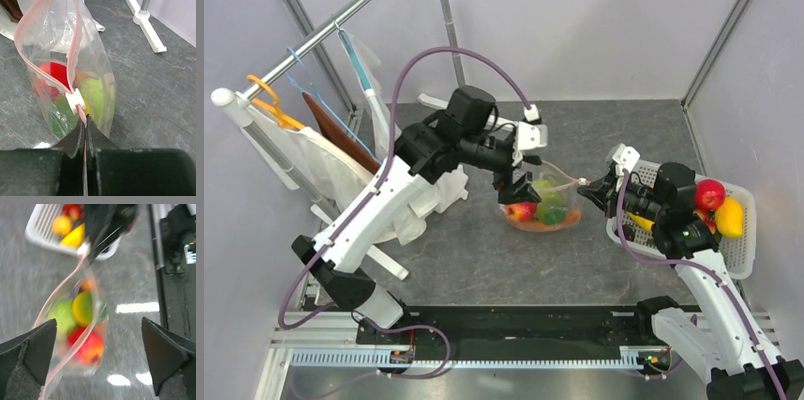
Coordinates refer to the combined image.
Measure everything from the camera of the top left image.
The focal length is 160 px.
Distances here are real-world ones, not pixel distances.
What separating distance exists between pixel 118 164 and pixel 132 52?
0.547 m

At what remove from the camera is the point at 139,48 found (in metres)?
0.550

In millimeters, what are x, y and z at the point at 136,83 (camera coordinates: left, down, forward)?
(-113, -42, 479)

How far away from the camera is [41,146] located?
1.226 feet

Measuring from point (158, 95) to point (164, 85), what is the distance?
44 millimetres

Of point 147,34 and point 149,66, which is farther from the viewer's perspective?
point 147,34

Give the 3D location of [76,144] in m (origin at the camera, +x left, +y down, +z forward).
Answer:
(0.011, 0.025, 0.083)

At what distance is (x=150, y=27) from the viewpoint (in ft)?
1.880

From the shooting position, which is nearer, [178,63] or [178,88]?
[178,88]

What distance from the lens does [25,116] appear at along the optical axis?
40.7 cm

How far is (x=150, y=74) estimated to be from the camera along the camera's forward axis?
501 mm

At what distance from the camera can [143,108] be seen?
0.441 m

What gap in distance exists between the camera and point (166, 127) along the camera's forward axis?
42.0 centimetres

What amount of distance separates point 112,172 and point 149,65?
52.4 cm

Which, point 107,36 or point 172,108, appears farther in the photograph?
point 107,36

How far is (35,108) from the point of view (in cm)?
42.0

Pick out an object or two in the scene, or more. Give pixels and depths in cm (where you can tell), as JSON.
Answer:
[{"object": "pink zipper", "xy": [76, 61]}, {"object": "white slider", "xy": [75, 101], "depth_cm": 10.7}]

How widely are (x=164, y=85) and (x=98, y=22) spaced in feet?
1.106
